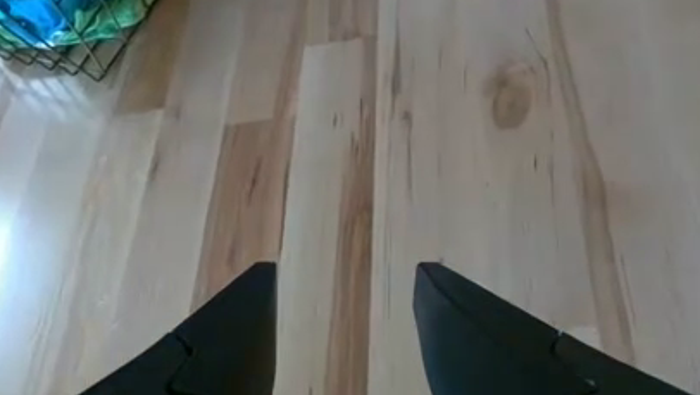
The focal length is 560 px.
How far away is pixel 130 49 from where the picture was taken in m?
0.369

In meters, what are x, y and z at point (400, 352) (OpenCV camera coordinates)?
(0.020, 0.063, 0.229)

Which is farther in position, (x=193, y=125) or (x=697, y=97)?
(x=193, y=125)

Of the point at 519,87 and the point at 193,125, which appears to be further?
the point at 193,125

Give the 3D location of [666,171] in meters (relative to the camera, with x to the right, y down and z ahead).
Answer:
(0.128, -0.011, 0.238)

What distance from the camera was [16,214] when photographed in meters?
0.322

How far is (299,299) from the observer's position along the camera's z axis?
0.251 m

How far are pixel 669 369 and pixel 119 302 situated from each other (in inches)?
9.37

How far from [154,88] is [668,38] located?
280 millimetres

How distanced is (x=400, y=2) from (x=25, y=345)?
277 millimetres

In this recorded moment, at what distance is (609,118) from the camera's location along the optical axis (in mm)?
255

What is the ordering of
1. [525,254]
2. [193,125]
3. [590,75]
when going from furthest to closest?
[193,125]
[590,75]
[525,254]

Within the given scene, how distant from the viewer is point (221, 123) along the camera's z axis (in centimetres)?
31.3

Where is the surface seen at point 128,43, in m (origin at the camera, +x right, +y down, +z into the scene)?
(-0.153, -0.106, 0.371)

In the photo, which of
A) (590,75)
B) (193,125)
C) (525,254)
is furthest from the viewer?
(193,125)

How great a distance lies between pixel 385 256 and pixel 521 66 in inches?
4.61

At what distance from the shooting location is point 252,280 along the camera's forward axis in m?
0.094

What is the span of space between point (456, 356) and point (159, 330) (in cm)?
20.8

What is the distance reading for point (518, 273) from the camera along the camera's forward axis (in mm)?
232

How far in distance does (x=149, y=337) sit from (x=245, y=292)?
197 millimetres

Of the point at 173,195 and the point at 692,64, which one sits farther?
the point at 173,195

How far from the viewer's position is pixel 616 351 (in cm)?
21.0

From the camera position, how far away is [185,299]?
265mm
